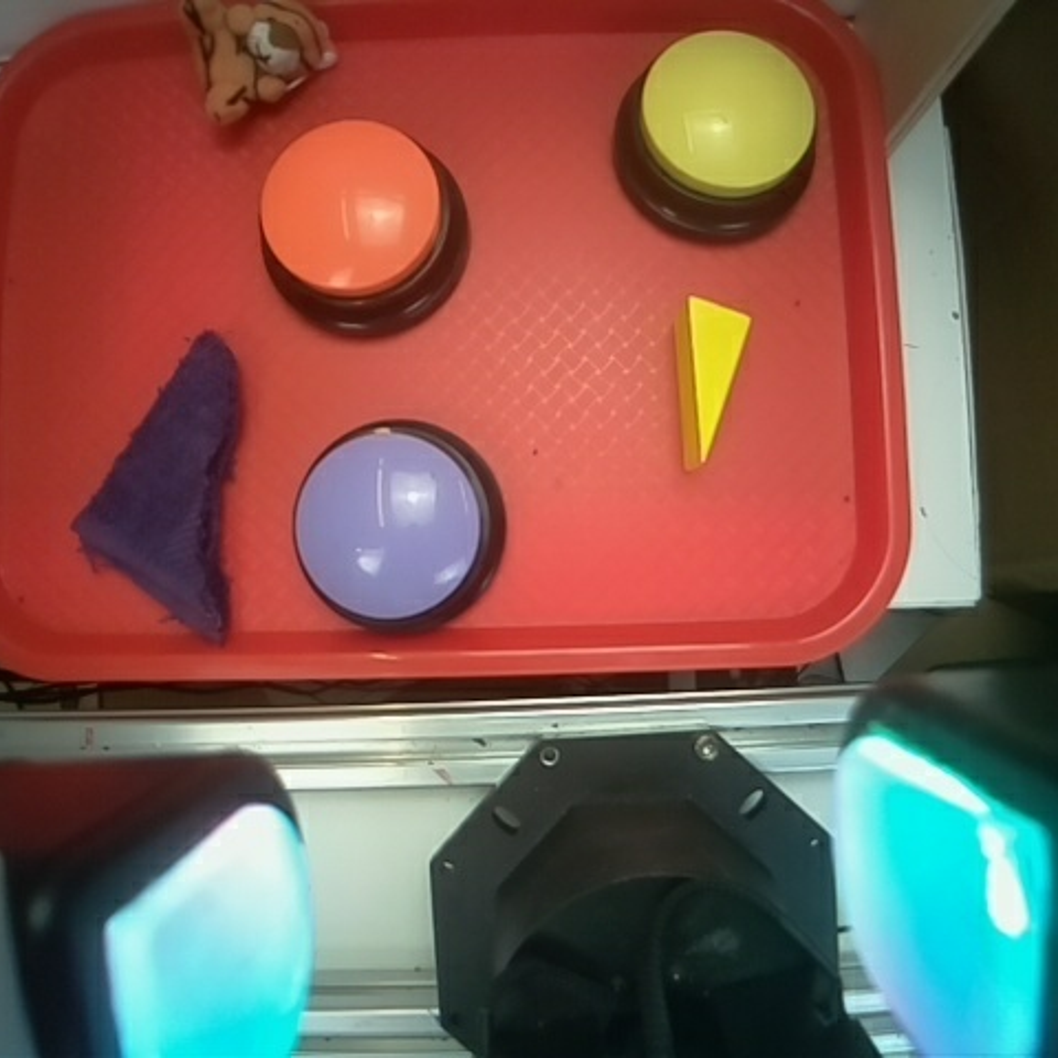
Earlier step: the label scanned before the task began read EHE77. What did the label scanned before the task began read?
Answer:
The label read EHE77.
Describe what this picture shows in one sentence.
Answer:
A tray holds three round push buttons, a piece of cloth, a wedge-shaped block and a small toy animal, with gripper fingers and a black mount in the foreground.
Width of the lavender-blue button near (x=397, y=525) please. I need it in cm. Number only.
Answer:
8.1
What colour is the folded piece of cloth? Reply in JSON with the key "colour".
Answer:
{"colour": "purple"}
